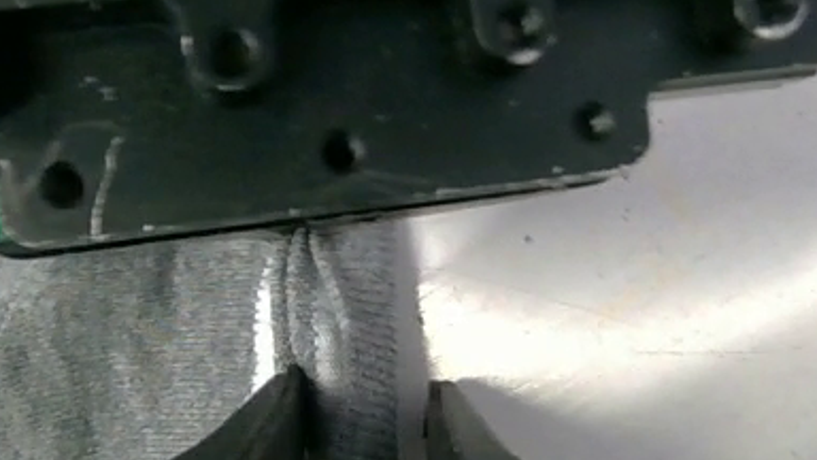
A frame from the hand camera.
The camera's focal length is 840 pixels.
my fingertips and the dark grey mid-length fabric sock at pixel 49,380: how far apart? 0.067m.
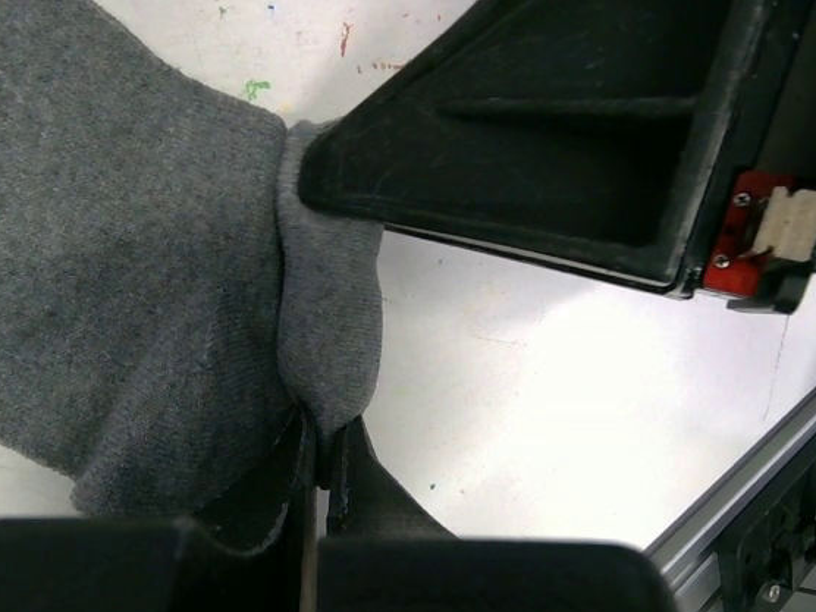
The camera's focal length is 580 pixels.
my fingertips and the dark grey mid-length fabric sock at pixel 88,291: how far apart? 0.066m.
